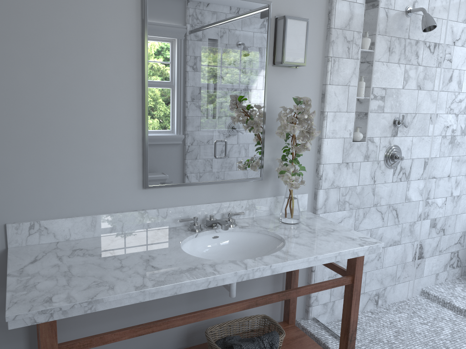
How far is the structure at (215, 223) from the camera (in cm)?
216.0
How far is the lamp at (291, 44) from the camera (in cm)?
224.1
